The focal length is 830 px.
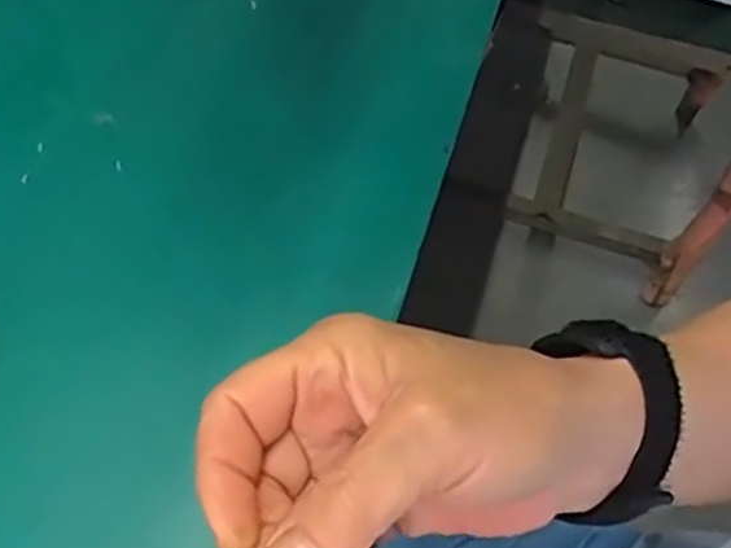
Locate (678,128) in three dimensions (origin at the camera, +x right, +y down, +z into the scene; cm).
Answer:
(49.2, -23.0, 135.0)

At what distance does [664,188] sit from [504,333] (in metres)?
0.367

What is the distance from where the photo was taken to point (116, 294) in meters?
0.367

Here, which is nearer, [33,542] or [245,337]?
[33,542]

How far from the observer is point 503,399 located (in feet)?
0.783

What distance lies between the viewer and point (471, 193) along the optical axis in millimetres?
1190

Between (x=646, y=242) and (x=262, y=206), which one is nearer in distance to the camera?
(x=262, y=206)

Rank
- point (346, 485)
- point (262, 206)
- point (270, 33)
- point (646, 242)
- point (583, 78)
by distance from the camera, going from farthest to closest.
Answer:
1. point (583, 78)
2. point (646, 242)
3. point (270, 33)
4. point (262, 206)
5. point (346, 485)

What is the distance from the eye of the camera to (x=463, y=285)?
1257 mm

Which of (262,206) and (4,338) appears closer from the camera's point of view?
(4,338)

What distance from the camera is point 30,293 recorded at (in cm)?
35.7

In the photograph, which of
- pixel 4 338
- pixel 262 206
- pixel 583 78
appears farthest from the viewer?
pixel 583 78

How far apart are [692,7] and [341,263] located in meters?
0.667

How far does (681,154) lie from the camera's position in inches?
53.82

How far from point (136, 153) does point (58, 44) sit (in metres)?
0.077

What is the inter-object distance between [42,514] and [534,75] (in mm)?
1254

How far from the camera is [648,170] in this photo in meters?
1.399

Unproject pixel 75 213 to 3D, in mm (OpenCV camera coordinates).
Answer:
(-135, -28, 378)

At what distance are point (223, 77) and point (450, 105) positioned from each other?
118mm

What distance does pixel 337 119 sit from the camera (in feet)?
1.407

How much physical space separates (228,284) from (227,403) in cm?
14.8

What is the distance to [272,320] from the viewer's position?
37.0cm

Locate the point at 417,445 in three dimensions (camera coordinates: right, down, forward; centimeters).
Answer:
(1.4, 4.5, 22.3)
